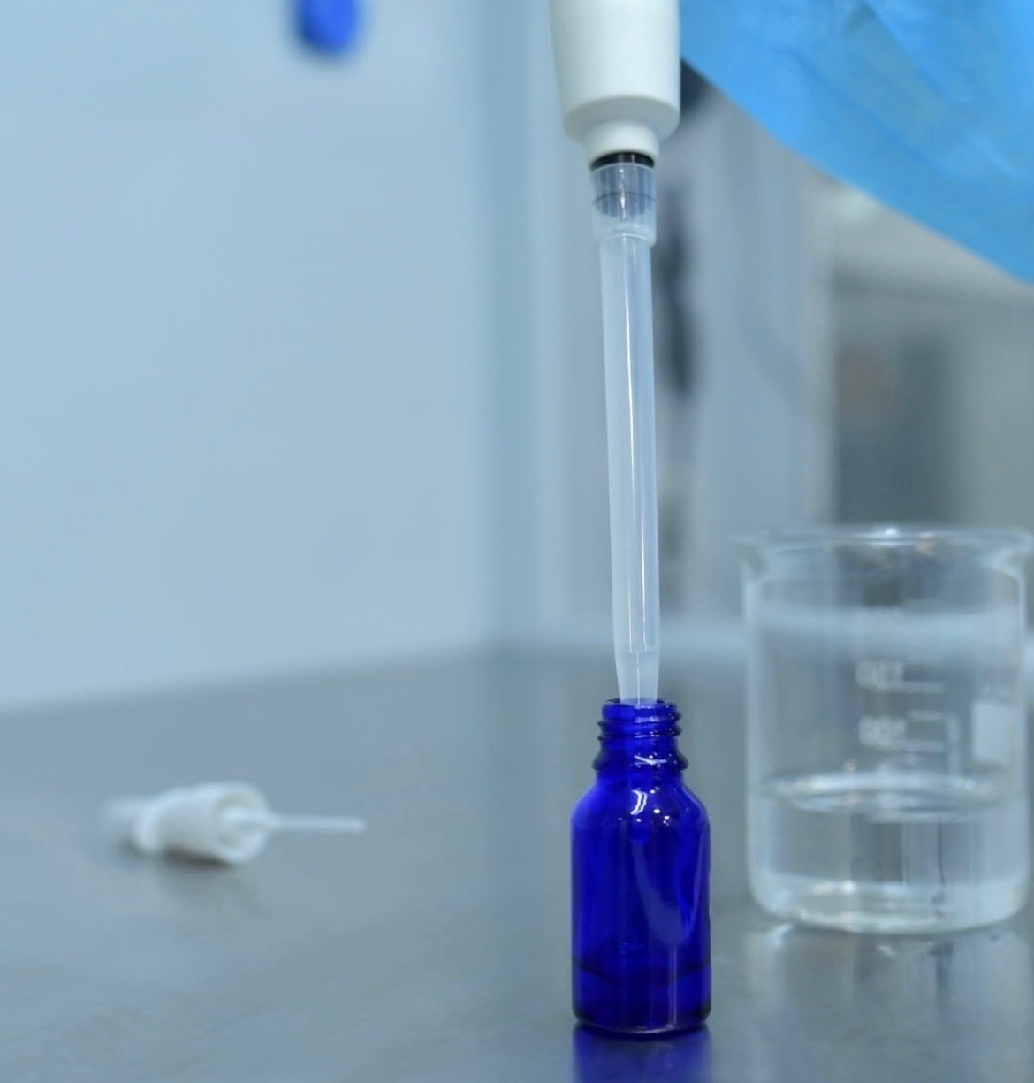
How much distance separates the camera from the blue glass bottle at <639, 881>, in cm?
36.6
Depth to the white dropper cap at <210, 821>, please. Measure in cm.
53.4
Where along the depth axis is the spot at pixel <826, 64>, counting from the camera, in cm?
44.5
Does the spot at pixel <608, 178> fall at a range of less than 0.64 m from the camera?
yes
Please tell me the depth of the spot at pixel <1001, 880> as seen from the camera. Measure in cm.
44.5
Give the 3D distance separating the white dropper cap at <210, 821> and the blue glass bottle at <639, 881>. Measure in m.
0.195
